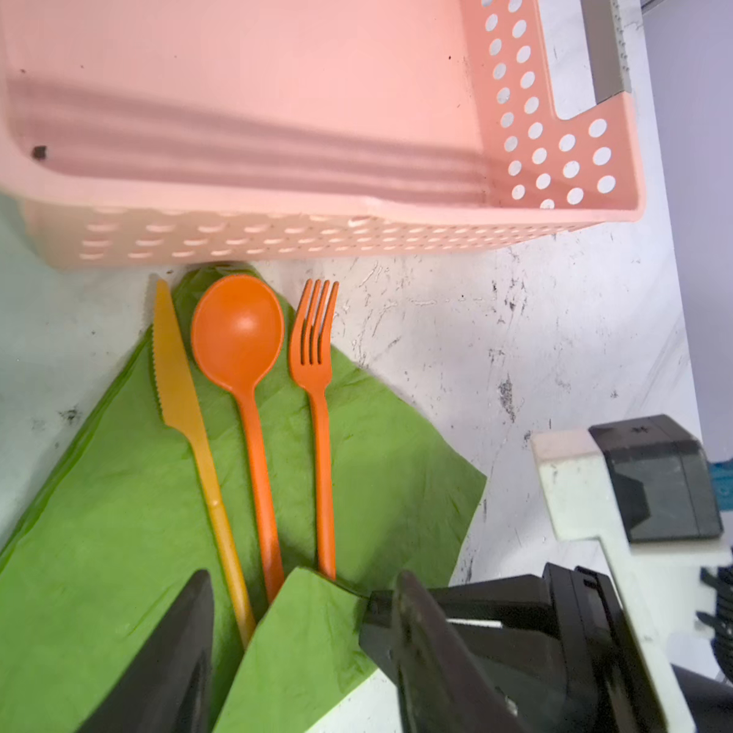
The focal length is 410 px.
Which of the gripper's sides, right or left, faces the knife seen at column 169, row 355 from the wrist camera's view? Left
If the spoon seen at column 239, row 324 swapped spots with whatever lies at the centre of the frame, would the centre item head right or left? Left
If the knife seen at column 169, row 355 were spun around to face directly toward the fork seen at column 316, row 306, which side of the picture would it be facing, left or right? Right
